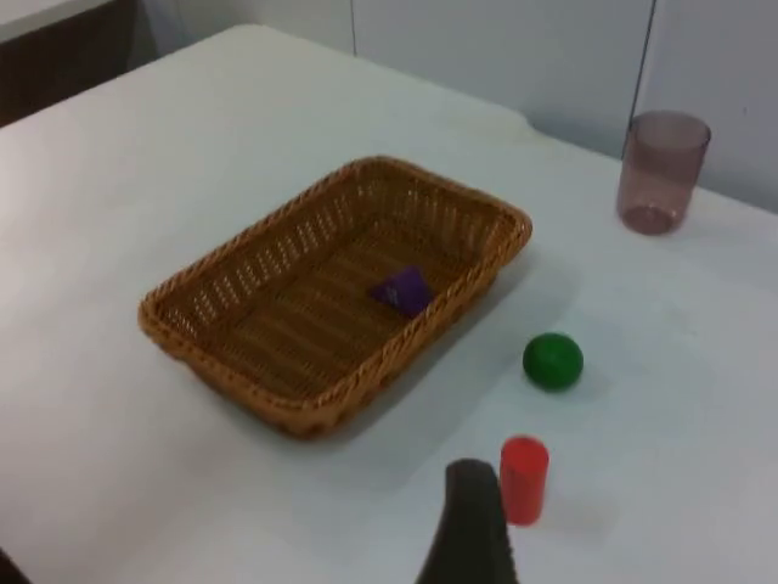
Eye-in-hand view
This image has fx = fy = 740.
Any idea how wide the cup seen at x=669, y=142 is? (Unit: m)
0.066 meters.
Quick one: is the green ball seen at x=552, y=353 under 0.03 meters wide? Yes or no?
No.
